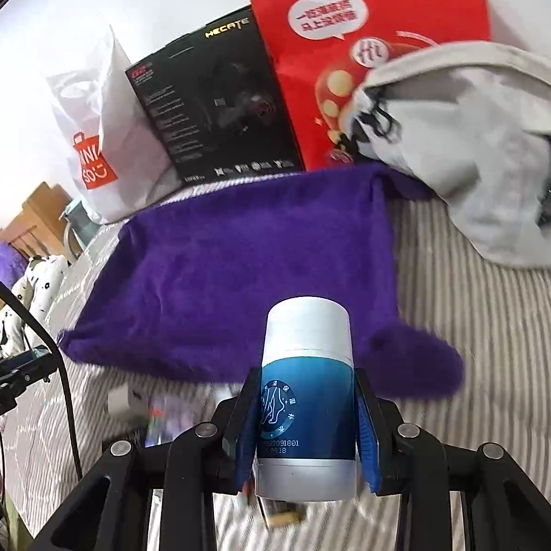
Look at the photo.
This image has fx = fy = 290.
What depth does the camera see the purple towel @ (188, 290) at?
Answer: roughly 0.275 meters
